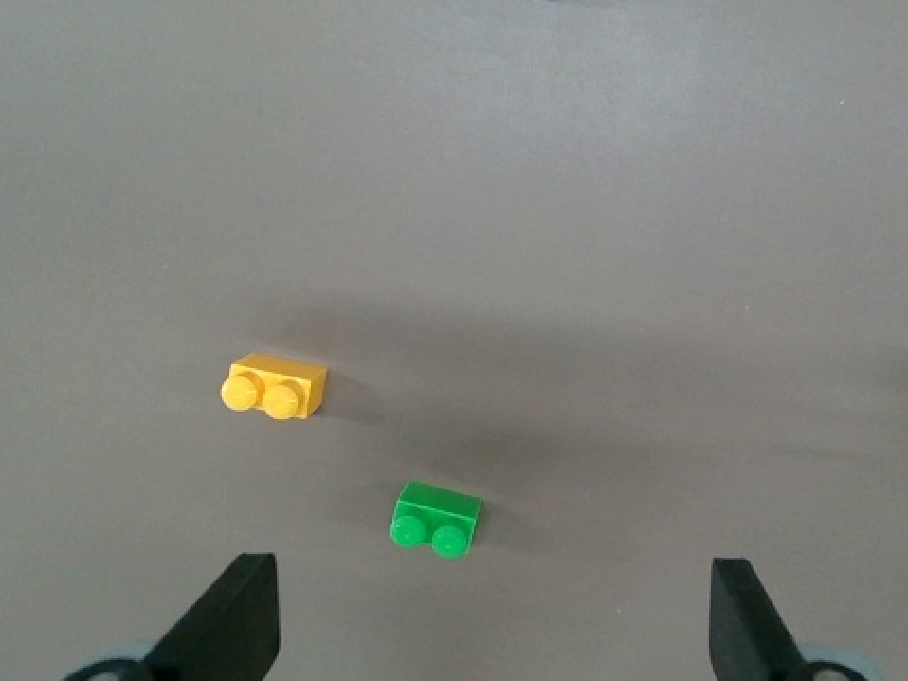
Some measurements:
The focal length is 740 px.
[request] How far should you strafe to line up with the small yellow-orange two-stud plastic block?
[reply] 18.2 cm to the left
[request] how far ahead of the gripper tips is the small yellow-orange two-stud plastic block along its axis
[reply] 37.1 cm
